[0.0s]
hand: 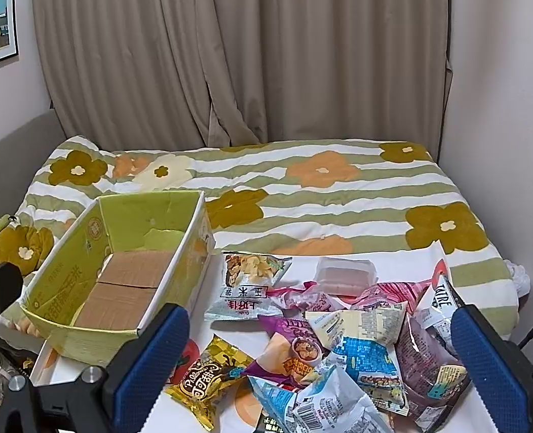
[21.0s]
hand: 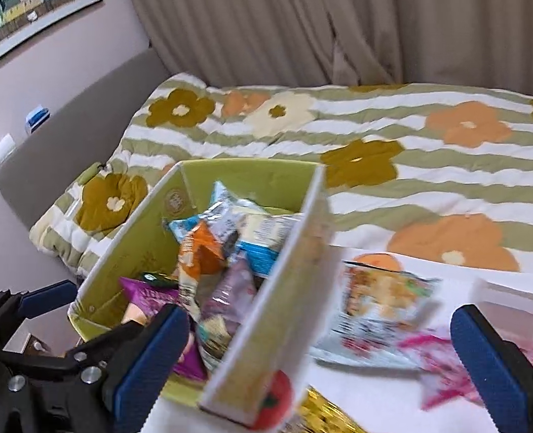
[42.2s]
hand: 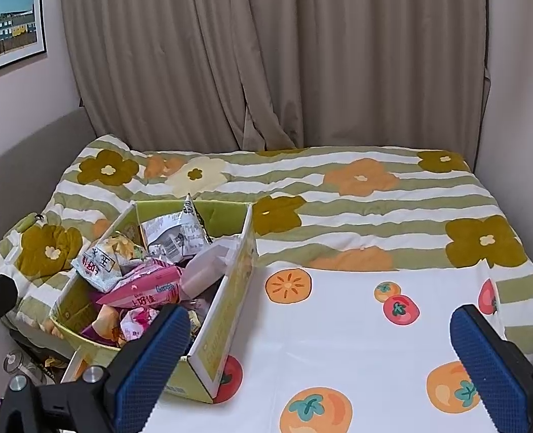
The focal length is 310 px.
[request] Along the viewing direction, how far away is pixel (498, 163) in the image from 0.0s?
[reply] 84.1cm
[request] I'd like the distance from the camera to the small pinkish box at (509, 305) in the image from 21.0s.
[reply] 23.6cm
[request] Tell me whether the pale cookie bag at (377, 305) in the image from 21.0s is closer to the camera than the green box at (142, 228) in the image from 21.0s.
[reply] Yes
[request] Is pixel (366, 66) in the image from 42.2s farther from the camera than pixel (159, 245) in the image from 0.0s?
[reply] Yes
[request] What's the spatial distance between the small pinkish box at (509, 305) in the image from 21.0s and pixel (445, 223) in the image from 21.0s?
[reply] 36.6cm
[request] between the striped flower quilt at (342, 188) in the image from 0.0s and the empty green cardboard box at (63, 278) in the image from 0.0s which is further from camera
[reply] The striped flower quilt
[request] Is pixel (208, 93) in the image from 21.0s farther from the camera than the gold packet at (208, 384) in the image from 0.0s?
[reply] Yes
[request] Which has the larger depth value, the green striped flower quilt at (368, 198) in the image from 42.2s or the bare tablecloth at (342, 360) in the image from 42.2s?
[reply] The green striped flower quilt
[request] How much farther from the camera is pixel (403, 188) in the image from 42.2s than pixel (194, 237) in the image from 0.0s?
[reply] 53.8cm
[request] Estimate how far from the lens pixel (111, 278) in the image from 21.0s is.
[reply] 39.3cm
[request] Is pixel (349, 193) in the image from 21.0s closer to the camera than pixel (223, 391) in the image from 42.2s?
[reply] No
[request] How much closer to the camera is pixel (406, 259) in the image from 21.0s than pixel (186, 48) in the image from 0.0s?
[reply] 89.4cm
